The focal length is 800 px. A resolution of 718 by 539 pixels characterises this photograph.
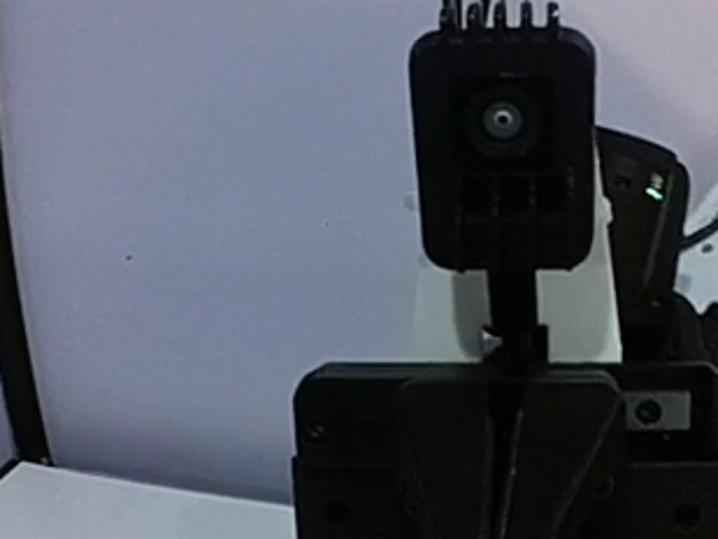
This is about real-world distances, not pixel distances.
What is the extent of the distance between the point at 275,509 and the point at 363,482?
622 millimetres

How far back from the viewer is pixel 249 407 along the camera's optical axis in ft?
2.667

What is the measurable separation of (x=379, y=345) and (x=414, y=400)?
0.599 meters

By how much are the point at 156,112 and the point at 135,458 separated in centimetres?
39.1

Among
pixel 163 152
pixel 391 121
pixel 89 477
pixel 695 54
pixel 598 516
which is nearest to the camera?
pixel 598 516

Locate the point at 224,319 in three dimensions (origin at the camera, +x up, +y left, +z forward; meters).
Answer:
(-0.049, 0.135, 0.789)

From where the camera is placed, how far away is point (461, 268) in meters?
0.166

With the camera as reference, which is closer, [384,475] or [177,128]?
[384,475]

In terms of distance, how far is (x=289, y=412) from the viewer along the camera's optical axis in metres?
0.803

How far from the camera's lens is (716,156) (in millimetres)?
627

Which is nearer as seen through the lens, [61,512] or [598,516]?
[598,516]

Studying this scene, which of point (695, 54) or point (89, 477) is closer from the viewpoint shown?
point (695, 54)

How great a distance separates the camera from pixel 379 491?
0.174m

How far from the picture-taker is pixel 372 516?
17.5 centimetres

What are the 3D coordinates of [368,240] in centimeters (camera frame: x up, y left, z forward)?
(2.6, -0.8, 72.7)

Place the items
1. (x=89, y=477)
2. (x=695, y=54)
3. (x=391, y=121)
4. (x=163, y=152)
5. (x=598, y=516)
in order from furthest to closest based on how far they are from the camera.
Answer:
1. (x=89, y=477)
2. (x=163, y=152)
3. (x=391, y=121)
4. (x=695, y=54)
5. (x=598, y=516)

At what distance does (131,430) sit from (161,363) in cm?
10.3

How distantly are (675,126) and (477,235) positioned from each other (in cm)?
53.7

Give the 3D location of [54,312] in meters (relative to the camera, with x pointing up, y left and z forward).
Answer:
(-0.045, 0.339, 0.844)

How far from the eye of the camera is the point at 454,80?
0.499ft

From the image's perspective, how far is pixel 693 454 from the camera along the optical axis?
0.170m

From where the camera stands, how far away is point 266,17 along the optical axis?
2.259 ft

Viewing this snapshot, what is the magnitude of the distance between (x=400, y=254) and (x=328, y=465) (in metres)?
0.552
